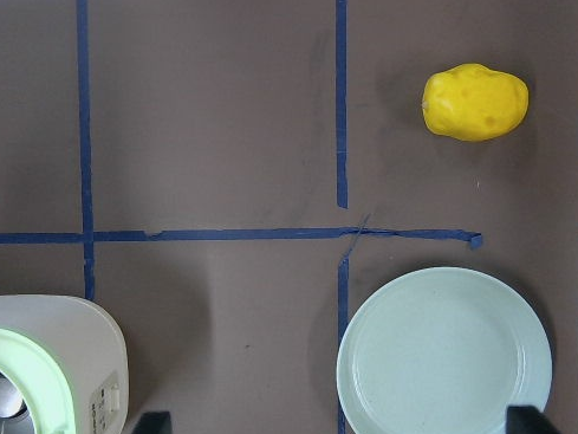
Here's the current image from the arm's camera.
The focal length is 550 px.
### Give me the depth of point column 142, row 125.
51.9 cm

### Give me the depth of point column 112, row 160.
52.2 cm

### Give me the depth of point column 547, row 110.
50.5 cm

